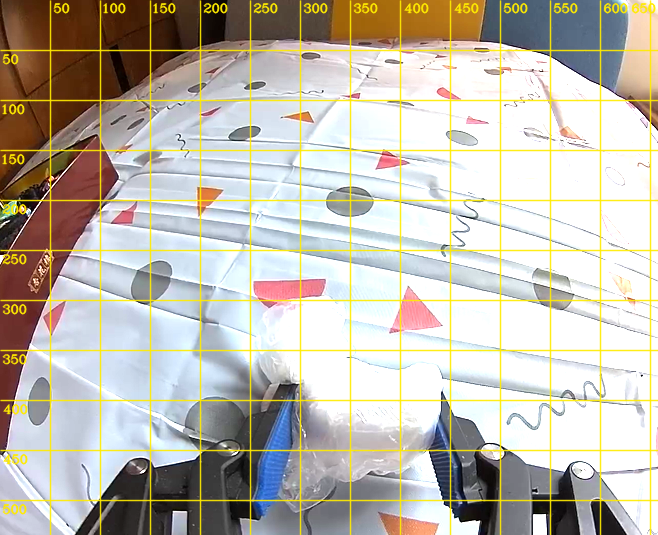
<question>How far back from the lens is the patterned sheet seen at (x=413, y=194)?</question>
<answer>Its depth is about 0.204 m.</answer>
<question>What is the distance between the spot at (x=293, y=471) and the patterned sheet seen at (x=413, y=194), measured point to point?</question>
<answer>My estimate is 0.177 m.</answer>
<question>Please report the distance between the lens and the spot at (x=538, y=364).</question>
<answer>That's 0.127 m.</answer>
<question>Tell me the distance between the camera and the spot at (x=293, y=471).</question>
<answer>0.099 m or so.</answer>
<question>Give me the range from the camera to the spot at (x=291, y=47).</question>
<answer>It's roughly 0.452 m from the lens.</answer>
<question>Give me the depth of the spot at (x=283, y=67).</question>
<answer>That's 0.414 m.</answer>
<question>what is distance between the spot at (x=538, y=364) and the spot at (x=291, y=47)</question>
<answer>About 0.570 m.</answer>
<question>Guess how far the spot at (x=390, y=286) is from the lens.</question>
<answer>It's about 0.161 m away.</answer>
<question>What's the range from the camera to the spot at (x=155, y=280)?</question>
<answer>About 0.172 m.</answer>
